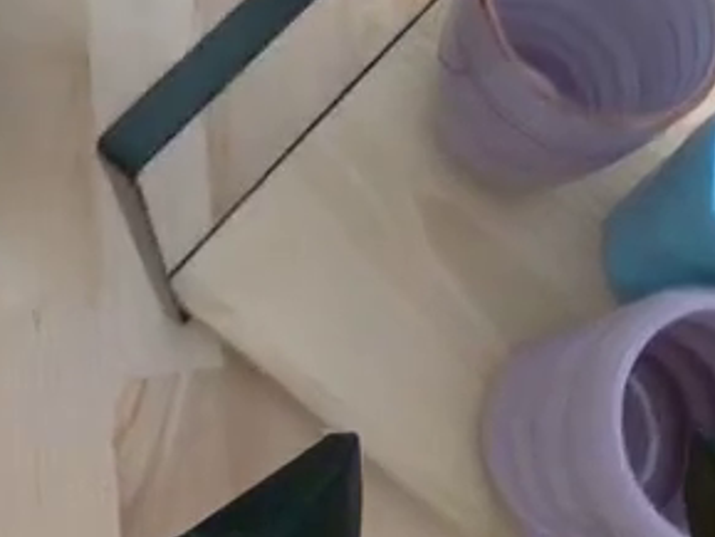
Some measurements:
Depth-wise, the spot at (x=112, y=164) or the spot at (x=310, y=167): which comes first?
the spot at (x=112, y=164)

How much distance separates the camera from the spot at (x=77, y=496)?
~33.3 centimeters

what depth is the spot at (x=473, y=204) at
~34.5 centimeters

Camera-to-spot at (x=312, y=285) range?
~32.6 centimeters

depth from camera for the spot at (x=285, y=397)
~35.6 centimeters

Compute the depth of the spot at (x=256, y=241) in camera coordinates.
~32.5 centimeters

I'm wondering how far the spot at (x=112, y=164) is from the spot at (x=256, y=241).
~13.9 centimeters

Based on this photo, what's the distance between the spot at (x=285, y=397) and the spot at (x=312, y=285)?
~6.0 centimeters

